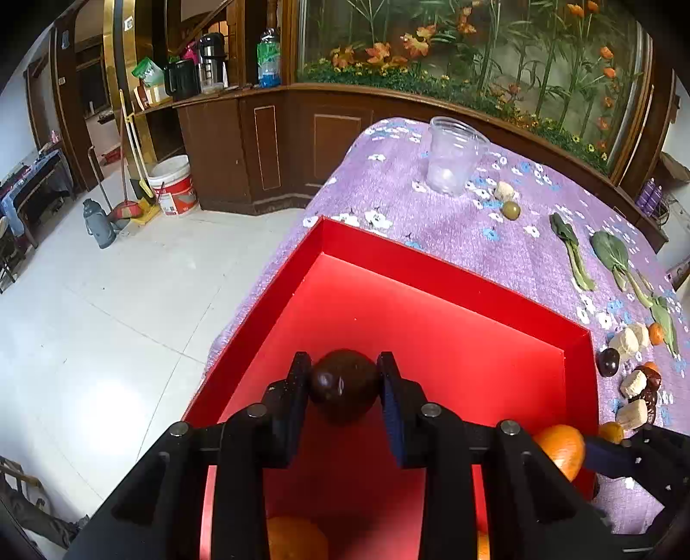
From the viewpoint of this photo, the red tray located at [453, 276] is 17.0 cm away.
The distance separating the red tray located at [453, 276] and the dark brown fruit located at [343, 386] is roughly 11.3 cm.
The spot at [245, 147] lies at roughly 112.3 cm from the camera.
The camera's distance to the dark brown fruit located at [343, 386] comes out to 10.1 cm.
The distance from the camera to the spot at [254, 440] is 6.7 cm.
